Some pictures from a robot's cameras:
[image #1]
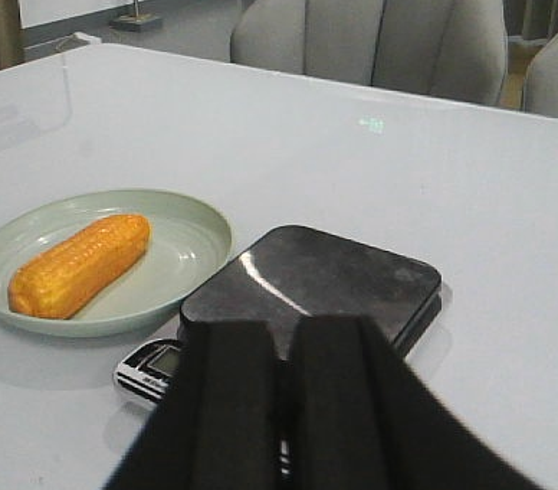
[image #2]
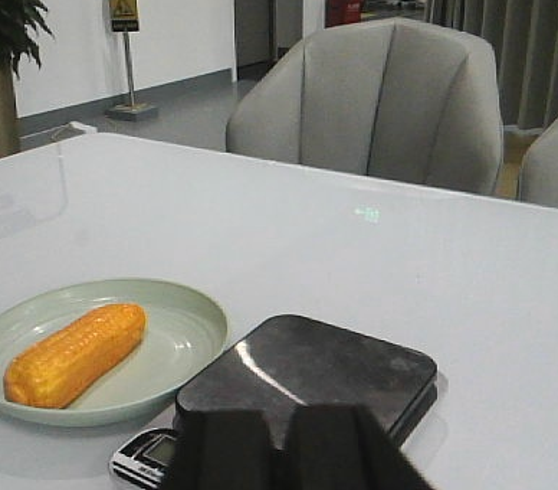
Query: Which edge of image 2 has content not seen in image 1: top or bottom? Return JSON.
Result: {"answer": "top"}
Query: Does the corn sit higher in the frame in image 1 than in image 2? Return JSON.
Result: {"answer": "yes"}
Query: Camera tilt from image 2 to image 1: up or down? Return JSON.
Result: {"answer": "down"}
